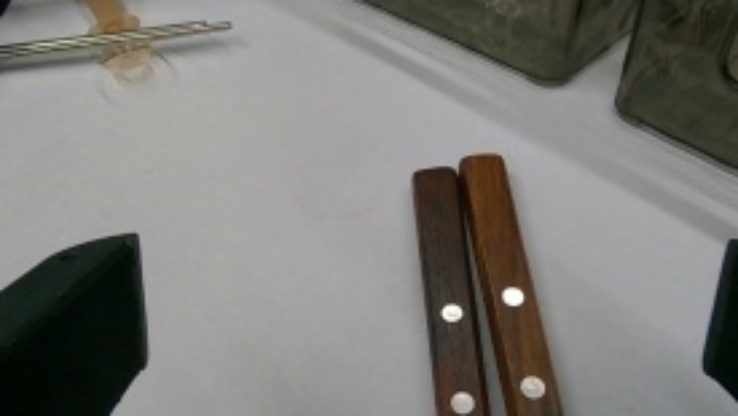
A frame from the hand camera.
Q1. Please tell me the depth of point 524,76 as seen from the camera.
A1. 9.7 inches

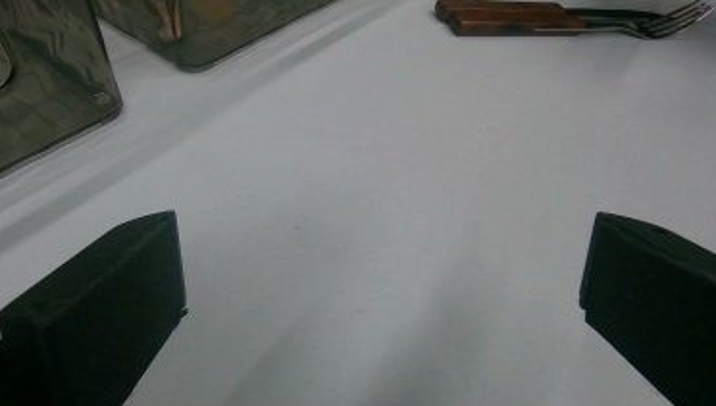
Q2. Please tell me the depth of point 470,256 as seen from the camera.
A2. 6.5 inches

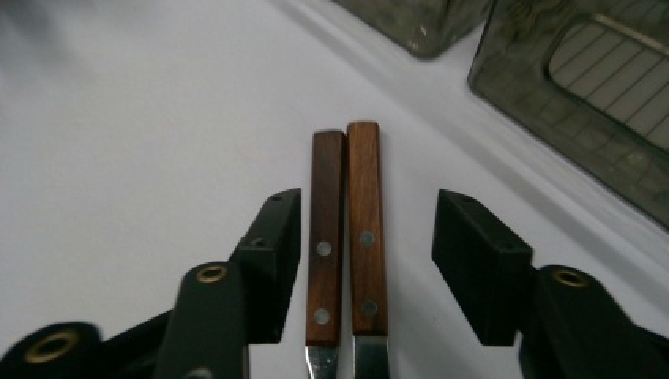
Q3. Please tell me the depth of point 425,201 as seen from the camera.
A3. 6.1 inches

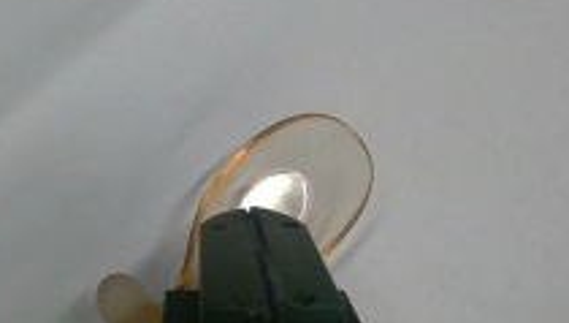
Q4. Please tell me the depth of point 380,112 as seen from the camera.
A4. 6.0 inches

